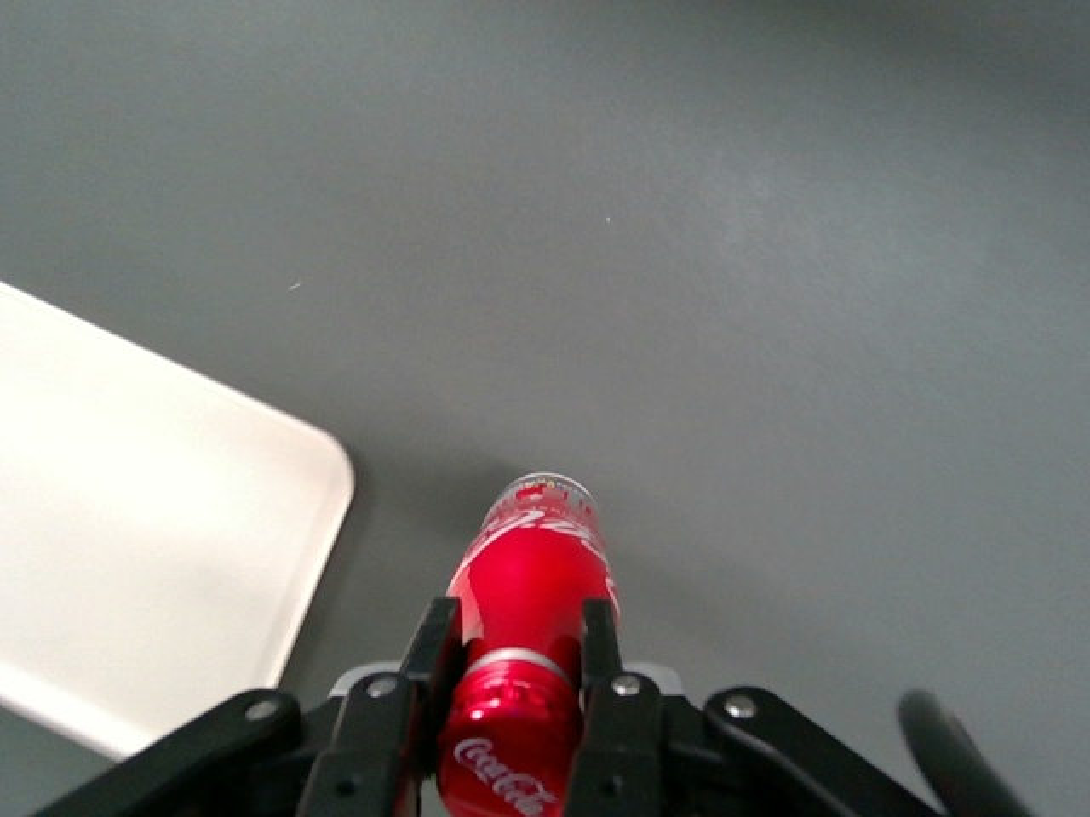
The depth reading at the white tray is 16.6 inches.
